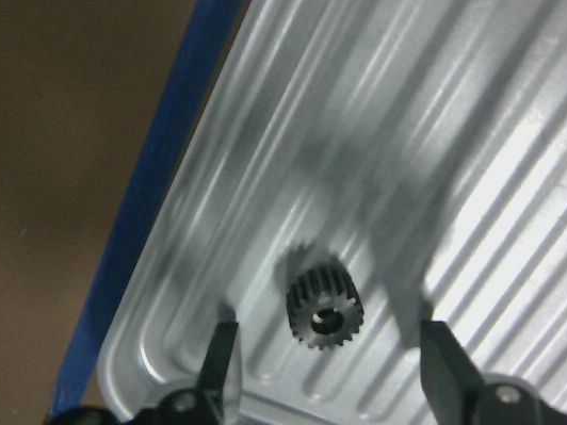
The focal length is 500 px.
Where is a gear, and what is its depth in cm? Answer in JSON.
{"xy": [325, 308], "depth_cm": 14.3}
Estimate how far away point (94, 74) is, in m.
0.13
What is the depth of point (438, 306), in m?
0.15
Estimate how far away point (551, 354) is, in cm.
15.9
